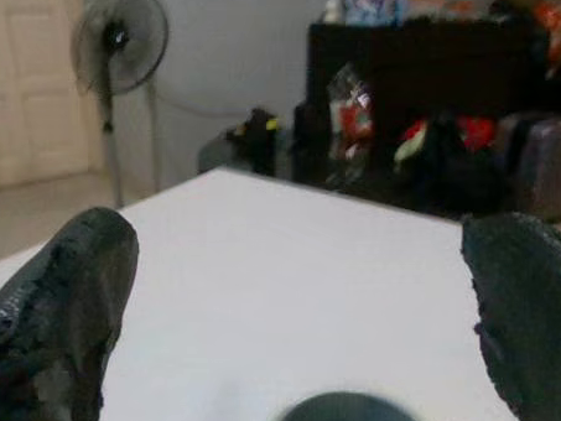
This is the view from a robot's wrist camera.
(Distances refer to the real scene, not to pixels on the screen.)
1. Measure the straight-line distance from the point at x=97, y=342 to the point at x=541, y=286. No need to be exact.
I get 7 cm.
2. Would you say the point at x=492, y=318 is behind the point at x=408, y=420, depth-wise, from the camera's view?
no
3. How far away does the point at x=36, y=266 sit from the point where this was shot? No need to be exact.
7 cm or so.
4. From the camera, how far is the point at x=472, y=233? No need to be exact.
9 cm.
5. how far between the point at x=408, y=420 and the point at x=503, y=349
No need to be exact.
That's roughly 18 cm.
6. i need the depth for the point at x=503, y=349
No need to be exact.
About 9 cm.
